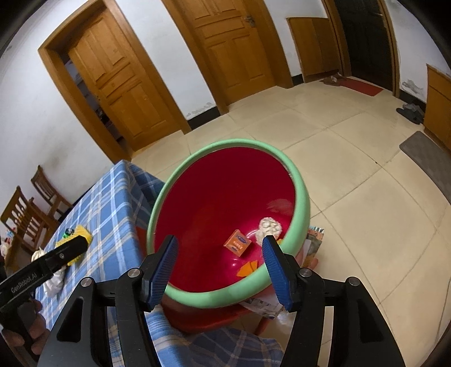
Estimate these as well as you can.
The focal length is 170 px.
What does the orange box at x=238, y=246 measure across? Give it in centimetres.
Roughly 4.9 centimetres
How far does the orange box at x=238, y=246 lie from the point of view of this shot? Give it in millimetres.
Roughly 389 millimetres
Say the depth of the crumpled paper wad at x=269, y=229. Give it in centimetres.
Roughly 38.3 centimetres
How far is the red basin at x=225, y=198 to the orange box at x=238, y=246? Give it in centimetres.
Roughly 11.9 centimetres
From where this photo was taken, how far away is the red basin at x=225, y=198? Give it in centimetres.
Roughly 36.6 centimetres
